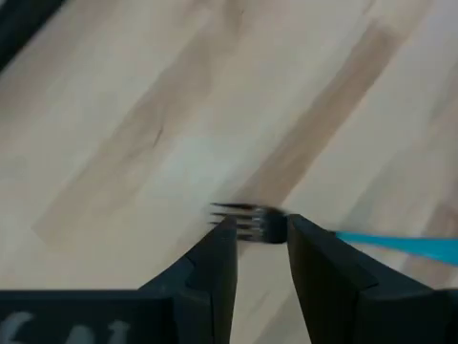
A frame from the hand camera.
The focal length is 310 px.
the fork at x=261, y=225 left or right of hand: Right.
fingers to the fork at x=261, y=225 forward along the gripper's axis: 9.8 cm.
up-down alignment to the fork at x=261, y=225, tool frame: Down: 5.3 cm.
